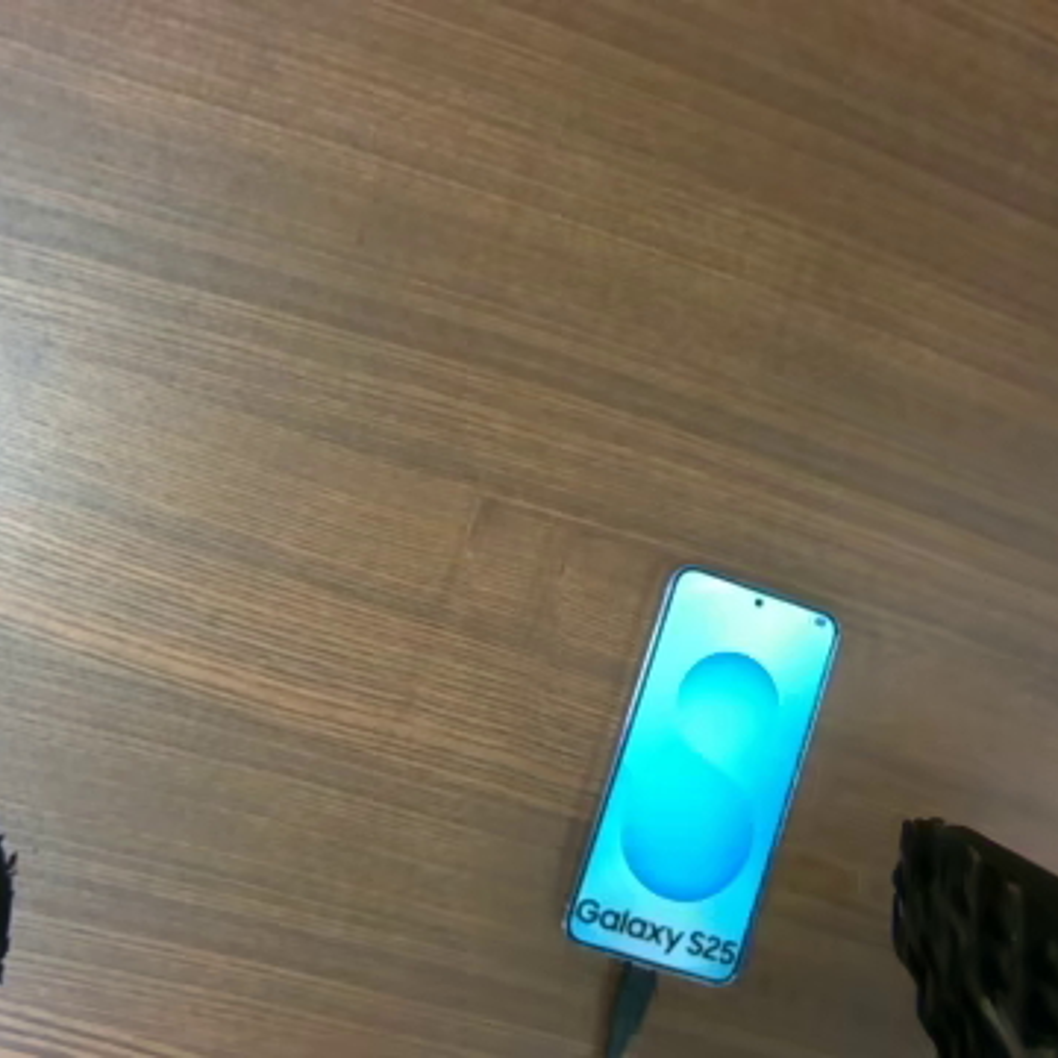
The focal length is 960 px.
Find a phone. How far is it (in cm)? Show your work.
Location: (739, 659)
Endpoints: (647, 962), (760, 591)
Apparent size = sqrt((760 - 647)^2 + (962 - 591)^2) = 388 px
Real size ≈ 14.5 cm
Distance from the camera = focal length * real size / apparent size = 960 * 14.5 / 388 = 35.9 cm
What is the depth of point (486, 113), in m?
0.369
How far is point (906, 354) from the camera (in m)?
0.389
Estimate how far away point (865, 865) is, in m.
0.374
